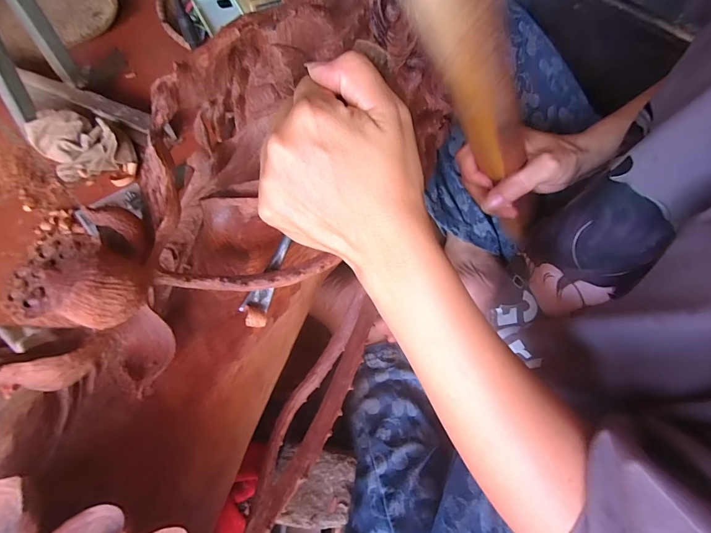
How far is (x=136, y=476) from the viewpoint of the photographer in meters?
0.172

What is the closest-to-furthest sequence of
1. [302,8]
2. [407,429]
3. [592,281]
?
1. [302,8]
2. [592,281]
3. [407,429]

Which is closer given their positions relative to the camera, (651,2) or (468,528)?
(468,528)

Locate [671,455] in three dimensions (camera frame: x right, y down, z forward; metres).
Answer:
(0.148, 0.089, 0.171)

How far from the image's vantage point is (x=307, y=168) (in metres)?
0.176

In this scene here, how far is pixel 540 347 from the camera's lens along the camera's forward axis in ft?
1.046

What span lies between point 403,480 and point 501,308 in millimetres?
200

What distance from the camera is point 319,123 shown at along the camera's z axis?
170mm

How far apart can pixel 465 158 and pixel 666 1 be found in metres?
0.499

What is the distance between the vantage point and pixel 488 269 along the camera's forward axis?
48.3 cm

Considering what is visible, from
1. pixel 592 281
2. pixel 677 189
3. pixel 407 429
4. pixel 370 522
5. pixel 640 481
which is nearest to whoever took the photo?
pixel 640 481

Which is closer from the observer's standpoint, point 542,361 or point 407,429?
point 542,361

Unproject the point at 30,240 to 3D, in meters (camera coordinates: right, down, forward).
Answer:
(-0.464, -0.037, 0.521)

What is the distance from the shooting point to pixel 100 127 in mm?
572

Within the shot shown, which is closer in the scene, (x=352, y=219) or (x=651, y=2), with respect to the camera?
(x=352, y=219)

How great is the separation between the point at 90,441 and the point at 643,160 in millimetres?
343

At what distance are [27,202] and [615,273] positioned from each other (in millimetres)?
740

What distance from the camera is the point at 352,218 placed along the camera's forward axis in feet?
0.607

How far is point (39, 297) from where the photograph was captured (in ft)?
0.487

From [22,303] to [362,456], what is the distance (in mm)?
328

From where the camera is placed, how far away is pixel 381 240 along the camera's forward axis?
0.187 m

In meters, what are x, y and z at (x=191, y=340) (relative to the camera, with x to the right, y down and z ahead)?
(-0.093, 0.042, 0.207)

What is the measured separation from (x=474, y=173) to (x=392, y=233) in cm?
17.7
